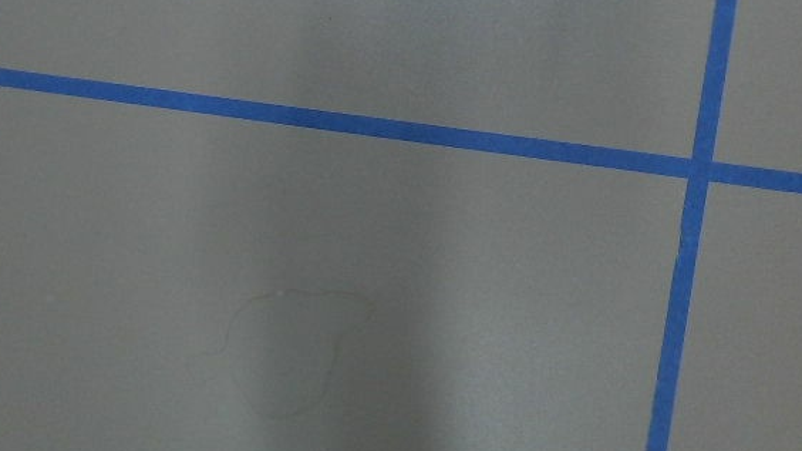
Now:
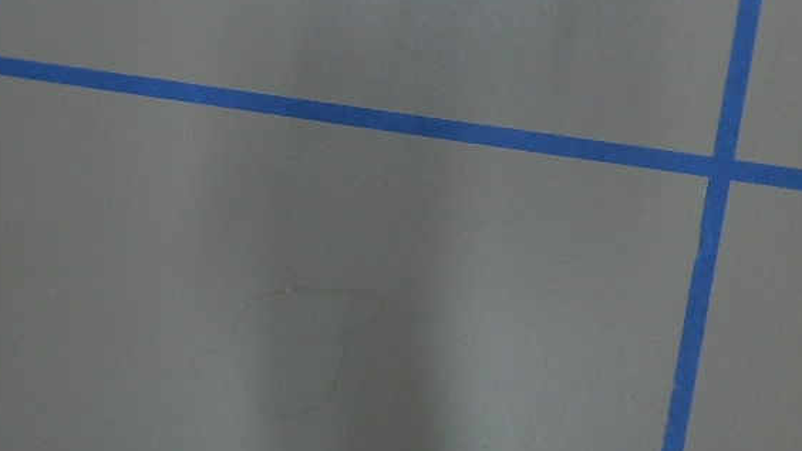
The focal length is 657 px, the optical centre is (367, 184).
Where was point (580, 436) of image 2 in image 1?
[567, 433]
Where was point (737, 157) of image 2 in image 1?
[714, 158]
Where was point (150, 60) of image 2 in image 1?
[144, 70]
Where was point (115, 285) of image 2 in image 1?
[111, 290]
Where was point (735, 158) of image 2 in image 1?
[713, 160]
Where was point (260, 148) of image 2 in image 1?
[252, 155]
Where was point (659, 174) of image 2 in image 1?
[639, 176]
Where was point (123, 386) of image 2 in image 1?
[119, 389]
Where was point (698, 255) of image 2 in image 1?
[679, 255]
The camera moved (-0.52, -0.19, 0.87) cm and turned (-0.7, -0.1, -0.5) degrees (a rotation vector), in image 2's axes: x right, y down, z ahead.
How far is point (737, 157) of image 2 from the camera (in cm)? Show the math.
Match in image 1: (714, 158)
Lens distortion: small
With the camera's turn undone = (714, 158) rotated by (0.7, 0.1, 0.5) degrees = (716, 153)
Parallax in x = 716 - 737 = -21 px
Pixels from centre = 716 - 367 = 349 px
Depth = (focal length × move right - pixels from centre × move ahead) / parallax = (657 × (-0.52) - 349 × 0.87) / (-21) = (-341.64 - 303.63) / (-21) = -645.27 / (-21) = 30.7 cm
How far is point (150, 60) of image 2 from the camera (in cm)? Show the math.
Match in image 1: (144, 70)
Lens distortion: small
With the camera's turn undone = (144, 70) rotated by (0.7, 0.1, 0.5) degrees = (146, 60)
Parallax in x = 146 - 150 = -4 px, too small to triangulate
Depth by eye ≈ 35.2 cm
